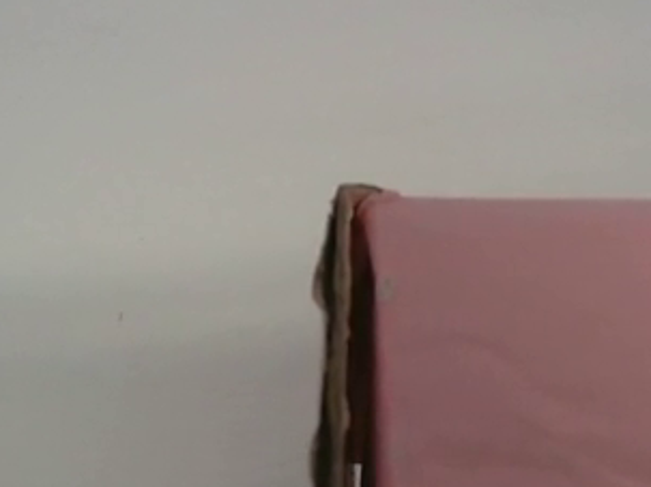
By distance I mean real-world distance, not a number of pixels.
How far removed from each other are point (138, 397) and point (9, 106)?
15.7 centimetres

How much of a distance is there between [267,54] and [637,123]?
0.541 feet

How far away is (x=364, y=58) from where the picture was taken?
0.389 metres

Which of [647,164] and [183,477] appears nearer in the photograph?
[183,477]

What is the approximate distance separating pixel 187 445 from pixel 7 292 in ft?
0.285

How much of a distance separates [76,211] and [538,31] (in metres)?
0.235

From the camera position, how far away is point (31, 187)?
0.321 metres

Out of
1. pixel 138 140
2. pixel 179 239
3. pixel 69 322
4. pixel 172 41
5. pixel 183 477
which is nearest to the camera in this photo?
pixel 183 477

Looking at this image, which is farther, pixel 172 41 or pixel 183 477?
pixel 172 41

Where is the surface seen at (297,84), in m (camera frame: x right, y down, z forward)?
(-0.011, -0.067, 0.373)

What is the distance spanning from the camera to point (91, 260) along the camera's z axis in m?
0.297

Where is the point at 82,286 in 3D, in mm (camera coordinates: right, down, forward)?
(-81, 15, 288)

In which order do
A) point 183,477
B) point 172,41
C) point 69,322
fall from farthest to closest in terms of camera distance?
1. point 172,41
2. point 69,322
3. point 183,477

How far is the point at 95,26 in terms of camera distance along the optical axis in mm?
397

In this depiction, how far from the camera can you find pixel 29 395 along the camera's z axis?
0.256 m

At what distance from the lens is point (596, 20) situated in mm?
422

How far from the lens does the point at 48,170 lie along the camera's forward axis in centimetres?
32.8

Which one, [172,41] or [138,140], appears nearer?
[138,140]

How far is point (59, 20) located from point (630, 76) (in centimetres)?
26.1

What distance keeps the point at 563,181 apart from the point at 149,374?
17.9 cm

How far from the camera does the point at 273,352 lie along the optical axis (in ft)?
0.890

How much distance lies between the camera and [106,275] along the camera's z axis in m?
0.292

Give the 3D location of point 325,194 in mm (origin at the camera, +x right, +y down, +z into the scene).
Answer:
(0, -18, 326)
